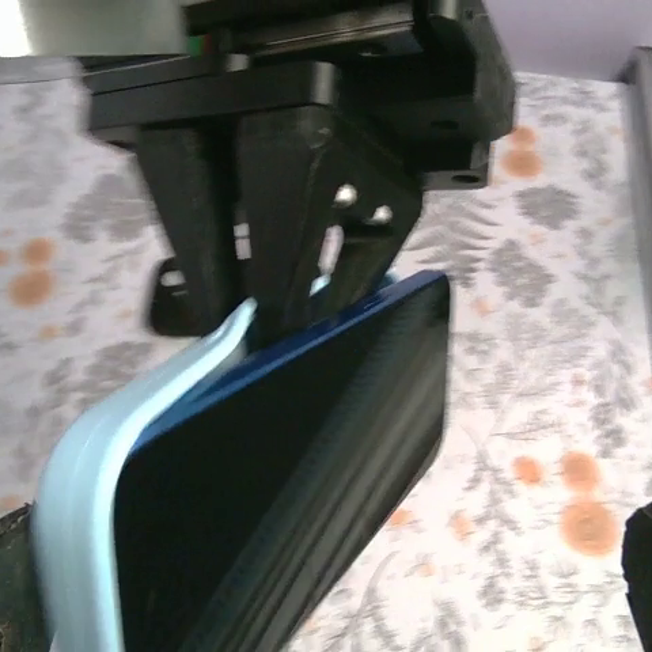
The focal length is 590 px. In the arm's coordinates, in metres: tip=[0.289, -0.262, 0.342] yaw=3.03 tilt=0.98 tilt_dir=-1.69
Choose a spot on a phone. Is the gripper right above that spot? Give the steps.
Phone: pixel (224, 482)
Where the gripper would land: (340, 645)
Offset right in the image ~ -0.022 m
Offset up in the image ~ 0.012 m
Image right, in the arm's axes = (cos(yaw), sin(yaw)) = (cos(3.03), sin(3.03)) = (-0.994, 0.111)
Image up, in the arm's axes = (-sin(yaw), cos(yaw)) = (-0.111, -0.994)
Move = offset right * image right + offset up * image up = -0.022 * (-0.994, 0.111) + 0.012 * (-0.111, -0.994) = (0.021, -0.014) m
Goal = tip + move = (0.289, -0.262) + (0.021, -0.014) = (0.310, -0.276) m
Length of the move = sqrt(0.021**2 + (-0.014)**2) = 0.025 m
Lined up (within 0.02 m)? 0.025 >= 0.02, so no
